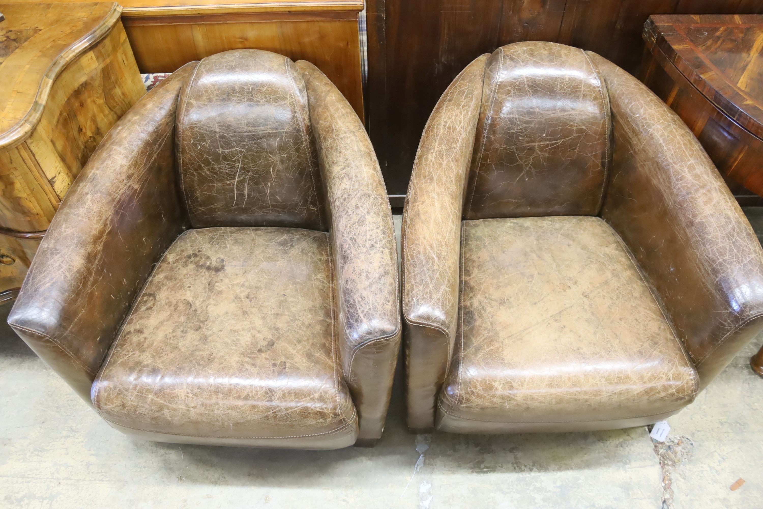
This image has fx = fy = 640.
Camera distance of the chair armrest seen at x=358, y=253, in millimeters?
approx. 1306mm

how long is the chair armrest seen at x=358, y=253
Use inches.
approx. 30.1in

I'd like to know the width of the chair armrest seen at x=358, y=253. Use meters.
approx. 0.128m

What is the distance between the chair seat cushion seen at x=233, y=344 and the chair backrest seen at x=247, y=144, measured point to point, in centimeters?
approx. 47.9cm

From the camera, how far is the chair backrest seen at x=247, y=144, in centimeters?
approx. 154.4cm

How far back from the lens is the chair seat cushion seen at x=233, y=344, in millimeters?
approx. 1410mm

